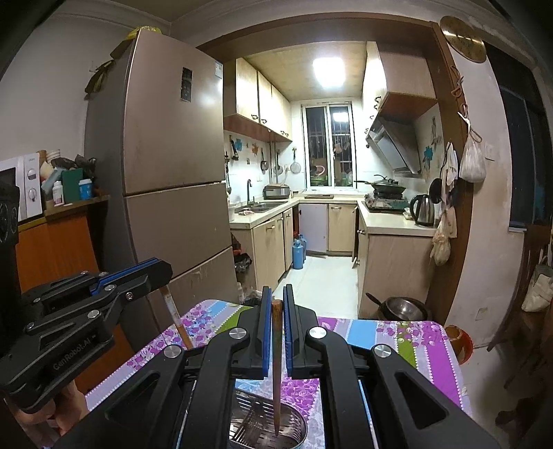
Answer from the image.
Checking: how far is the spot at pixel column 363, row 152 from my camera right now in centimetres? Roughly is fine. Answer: Approx. 280 cm
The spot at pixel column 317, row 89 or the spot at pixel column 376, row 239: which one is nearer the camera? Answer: The spot at pixel column 376, row 239
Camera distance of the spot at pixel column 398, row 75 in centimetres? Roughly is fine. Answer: Approx. 90 cm
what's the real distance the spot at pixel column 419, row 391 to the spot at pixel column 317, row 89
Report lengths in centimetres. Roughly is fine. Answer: Approx. 318 cm
